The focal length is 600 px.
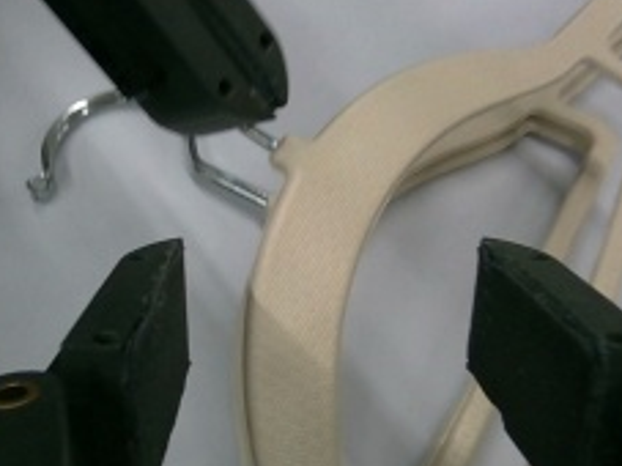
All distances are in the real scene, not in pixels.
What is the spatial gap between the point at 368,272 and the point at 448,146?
0.152 feet

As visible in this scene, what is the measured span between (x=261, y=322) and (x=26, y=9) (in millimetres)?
191

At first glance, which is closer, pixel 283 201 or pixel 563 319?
pixel 563 319

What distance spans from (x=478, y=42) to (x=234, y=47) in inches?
5.49

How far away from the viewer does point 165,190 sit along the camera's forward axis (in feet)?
0.586

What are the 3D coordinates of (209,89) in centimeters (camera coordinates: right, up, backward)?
(-1.7, 2.4, -9.9)

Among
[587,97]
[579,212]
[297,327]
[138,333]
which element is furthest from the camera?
[587,97]

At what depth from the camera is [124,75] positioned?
0.105 meters

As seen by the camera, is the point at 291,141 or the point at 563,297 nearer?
the point at 563,297

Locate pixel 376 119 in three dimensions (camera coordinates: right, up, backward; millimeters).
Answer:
(13, 23, -122)

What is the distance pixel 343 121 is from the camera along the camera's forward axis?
0.120 meters

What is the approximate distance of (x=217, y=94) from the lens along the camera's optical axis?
100 mm

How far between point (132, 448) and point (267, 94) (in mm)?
65

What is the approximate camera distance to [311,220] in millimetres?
111

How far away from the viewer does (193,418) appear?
5.57 inches

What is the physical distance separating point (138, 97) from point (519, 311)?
7.5 centimetres

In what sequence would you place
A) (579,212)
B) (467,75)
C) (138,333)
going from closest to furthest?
(138,333) → (467,75) → (579,212)

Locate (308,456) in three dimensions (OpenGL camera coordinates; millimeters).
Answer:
(-1, -36, -96)

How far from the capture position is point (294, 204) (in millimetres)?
111

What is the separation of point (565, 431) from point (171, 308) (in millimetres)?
56

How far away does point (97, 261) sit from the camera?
16.5 centimetres

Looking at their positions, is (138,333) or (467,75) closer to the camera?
(138,333)

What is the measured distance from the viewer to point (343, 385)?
147 millimetres
